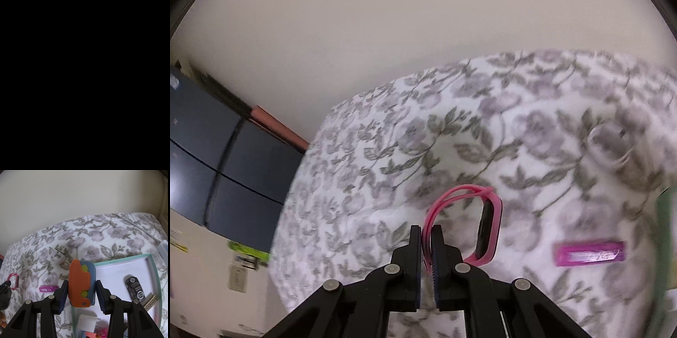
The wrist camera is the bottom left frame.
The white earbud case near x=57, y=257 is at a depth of 27.9 centimetres.
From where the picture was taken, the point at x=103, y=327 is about 13.0 centimetres away.
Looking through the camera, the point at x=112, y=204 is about 30.6 centimetres away.
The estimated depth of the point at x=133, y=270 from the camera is 18.4 centimetres.
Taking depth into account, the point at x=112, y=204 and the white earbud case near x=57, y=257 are 33.8 centimetres apart.
